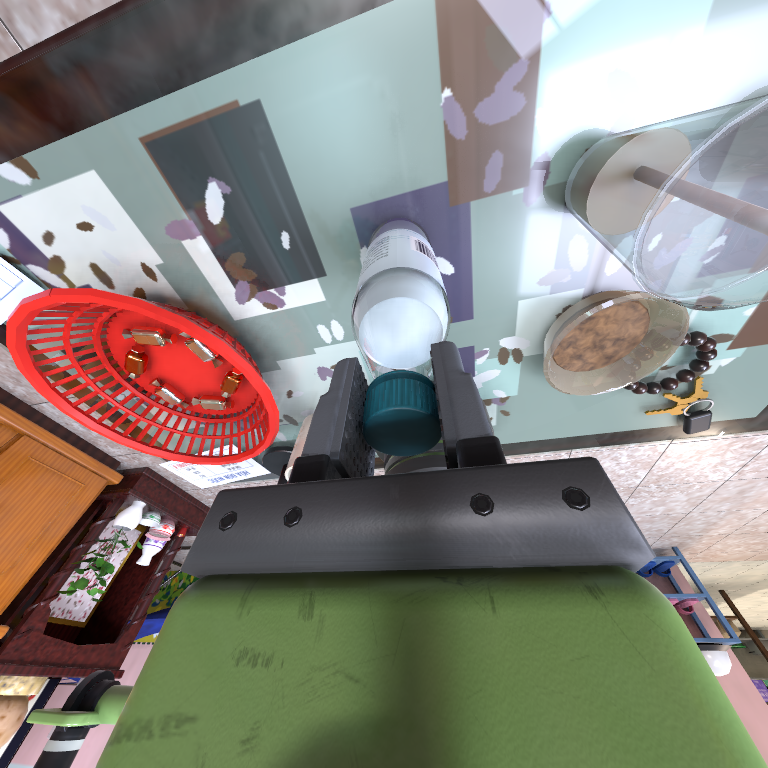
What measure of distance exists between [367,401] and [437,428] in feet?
0.10

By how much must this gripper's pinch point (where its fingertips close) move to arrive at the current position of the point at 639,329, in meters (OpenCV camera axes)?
(0.278, -0.060, 0.177)

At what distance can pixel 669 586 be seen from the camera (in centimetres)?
210.4

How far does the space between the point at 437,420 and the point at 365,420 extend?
27 millimetres

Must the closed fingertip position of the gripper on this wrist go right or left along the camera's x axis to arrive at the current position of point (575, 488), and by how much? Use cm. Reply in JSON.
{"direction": "right", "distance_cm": 3.0}

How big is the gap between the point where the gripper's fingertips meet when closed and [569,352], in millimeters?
297

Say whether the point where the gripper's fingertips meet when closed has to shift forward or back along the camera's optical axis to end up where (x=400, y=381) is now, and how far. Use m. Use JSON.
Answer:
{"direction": "back", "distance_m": 0.022}

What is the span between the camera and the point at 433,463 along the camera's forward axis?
12.18 inches

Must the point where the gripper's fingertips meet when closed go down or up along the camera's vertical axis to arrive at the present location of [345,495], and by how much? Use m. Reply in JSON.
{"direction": "down", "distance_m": 0.028}

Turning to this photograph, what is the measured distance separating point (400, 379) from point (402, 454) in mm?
33

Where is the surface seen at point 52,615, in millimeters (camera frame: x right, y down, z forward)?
(-1535, 1072, 1277)

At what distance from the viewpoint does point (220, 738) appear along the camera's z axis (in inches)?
1.63

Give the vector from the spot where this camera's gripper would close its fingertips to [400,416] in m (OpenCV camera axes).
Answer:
(-0.002, 0.013, -0.030)

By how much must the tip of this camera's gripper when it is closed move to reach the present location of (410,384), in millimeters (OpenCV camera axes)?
(2, 1, -24)

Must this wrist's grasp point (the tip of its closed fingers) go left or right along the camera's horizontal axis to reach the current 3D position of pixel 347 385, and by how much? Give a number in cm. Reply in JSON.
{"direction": "left", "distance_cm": 2.3}

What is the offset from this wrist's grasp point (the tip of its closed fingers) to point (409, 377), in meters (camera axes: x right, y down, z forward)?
(0.002, -0.002, -0.018)

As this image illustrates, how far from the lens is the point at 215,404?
1.328 ft

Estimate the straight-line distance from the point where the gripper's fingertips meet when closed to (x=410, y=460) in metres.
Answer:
0.21

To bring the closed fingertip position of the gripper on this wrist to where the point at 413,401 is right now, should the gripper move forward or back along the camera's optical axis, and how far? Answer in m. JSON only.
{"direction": "back", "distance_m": 0.030}

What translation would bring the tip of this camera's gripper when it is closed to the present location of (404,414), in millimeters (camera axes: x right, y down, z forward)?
(-1, 12, -31)
